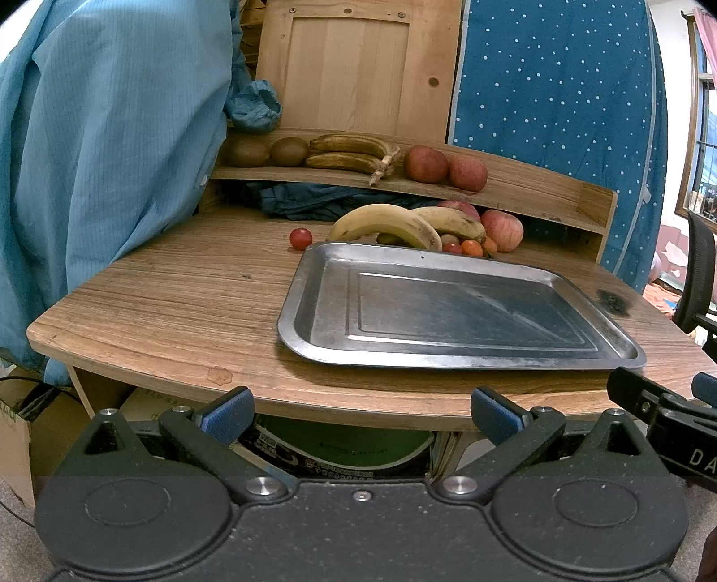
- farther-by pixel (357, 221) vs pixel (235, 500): 31.3 centimeters
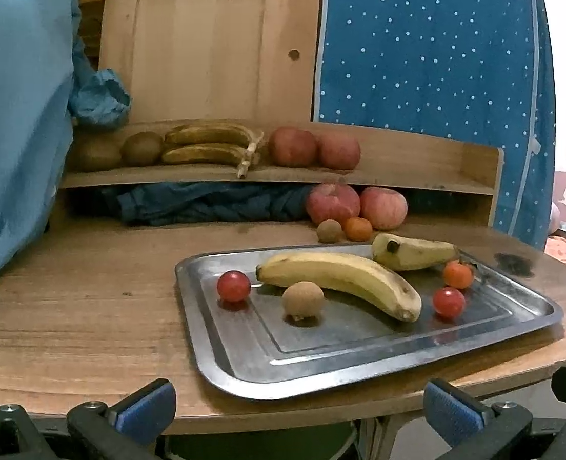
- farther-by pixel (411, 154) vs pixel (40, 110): 29.9 centimeters
